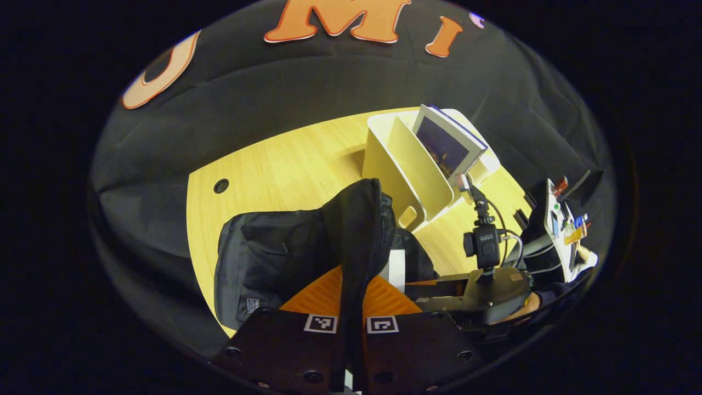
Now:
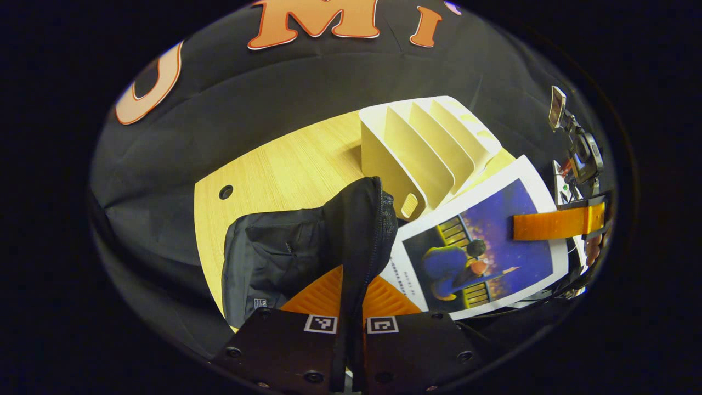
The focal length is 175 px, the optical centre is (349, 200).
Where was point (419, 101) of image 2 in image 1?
[427, 112]
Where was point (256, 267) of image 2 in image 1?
[251, 267]
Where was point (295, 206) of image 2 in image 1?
[292, 206]
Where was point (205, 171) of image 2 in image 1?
[201, 163]
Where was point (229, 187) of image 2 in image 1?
[225, 181]
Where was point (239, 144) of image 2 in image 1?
[240, 137]
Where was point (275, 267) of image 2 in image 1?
[270, 267]
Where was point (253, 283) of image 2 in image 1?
[247, 283]
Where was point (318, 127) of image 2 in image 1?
[321, 127]
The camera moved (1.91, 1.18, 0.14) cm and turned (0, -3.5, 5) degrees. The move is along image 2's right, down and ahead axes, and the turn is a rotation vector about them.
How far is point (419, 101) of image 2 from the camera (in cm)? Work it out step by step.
Match in image 1: (427, 112)
Lens distortion: too large to triangulate
Depth by eye ≈ 34.8 cm
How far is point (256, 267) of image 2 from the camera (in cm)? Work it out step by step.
Match in image 1: (251, 267)
Lens distortion: too large to triangulate
Depth by eye ≈ 26.5 cm
